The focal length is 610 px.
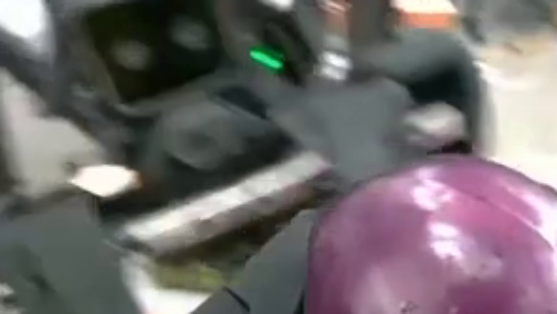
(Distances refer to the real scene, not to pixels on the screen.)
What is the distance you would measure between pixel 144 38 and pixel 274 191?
2.37 inches

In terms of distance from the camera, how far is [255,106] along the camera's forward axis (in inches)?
7.96

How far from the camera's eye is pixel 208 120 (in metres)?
0.198

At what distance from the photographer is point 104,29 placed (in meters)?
0.182

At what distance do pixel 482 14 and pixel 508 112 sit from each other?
1460mm

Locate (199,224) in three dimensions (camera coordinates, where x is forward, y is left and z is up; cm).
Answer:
(19.4, 2.3, -2.0)

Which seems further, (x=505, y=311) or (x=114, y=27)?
(x=114, y=27)

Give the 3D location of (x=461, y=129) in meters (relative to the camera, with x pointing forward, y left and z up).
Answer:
(0.209, -0.064, 0.010)

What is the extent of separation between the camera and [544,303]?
6.3cm

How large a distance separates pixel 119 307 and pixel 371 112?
0.086 metres

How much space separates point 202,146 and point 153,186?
0.063ft

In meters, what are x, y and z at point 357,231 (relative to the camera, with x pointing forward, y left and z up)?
(0.075, -0.010, -0.009)

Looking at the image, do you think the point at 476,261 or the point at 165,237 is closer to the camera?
the point at 476,261

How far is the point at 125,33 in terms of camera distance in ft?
0.606

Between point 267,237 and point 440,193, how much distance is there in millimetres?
138

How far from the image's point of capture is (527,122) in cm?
274.2

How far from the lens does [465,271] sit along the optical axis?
0.065m

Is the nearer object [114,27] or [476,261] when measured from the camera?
[476,261]

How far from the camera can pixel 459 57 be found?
20.3 centimetres

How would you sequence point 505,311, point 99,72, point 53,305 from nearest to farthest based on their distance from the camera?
point 505,311 < point 53,305 < point 99,72

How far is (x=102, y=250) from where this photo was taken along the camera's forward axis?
170mm

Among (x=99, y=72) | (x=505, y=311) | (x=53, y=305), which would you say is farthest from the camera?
(x=99, y=72)
